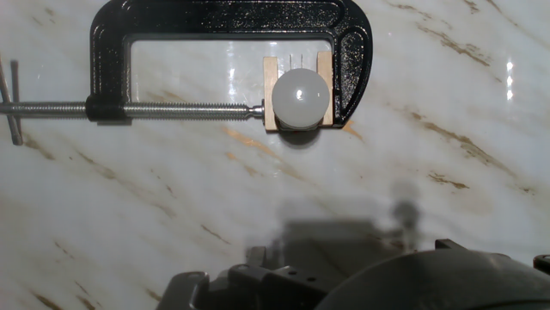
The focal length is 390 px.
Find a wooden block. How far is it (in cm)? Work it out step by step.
Position in the image: (270, 60)
Opposite edges: (271, 57), (271, 130)
Size in pixels = 130 - 57 = 73 px
True size ~ 7.6 cm
Distance = focal length * true size / size in pixels = 390 * 7.6 / 73 = 40.6 cm
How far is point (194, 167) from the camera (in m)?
0.425
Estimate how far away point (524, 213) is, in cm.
42.7
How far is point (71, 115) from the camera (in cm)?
41.9
